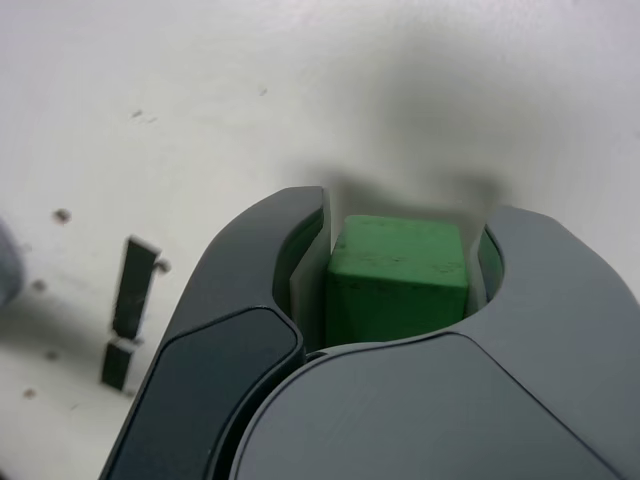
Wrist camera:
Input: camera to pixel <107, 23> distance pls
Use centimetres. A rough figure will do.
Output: 16 cm
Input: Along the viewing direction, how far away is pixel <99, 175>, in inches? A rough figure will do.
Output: 8 in
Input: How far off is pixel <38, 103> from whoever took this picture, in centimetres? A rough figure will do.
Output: 18 cm
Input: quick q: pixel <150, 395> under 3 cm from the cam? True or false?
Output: false
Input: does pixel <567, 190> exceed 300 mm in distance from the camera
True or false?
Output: false
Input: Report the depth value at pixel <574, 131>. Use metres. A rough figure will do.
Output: 0.14 m
